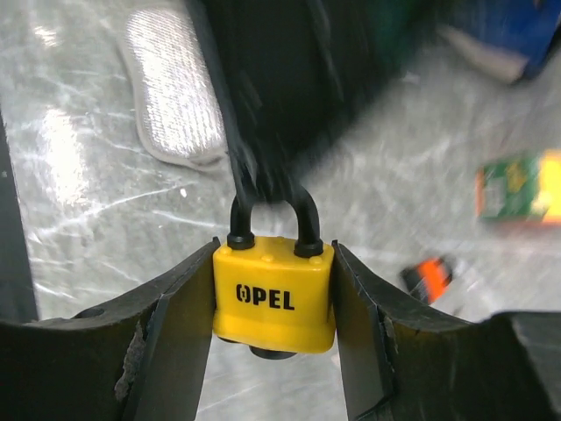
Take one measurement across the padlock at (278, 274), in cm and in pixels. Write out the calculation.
Real span ≈ 4.2 cm
Endpoints: (215, 275), (330, 274)
Span in pixels = √((330 − 215)² + (275 − 274)²) = 115 px
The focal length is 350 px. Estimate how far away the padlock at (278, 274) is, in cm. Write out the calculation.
Depth = focal length × real span / span in pixels = 350 × 4.2 / 115 = 12.8 cm
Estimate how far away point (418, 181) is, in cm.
41.0
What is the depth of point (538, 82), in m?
0.483
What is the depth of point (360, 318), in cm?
9.2
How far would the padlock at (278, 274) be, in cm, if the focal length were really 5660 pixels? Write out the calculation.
Depth = focal length × real span / span in pixels = 5660 × 4.2 / 115 = 206.7 cm
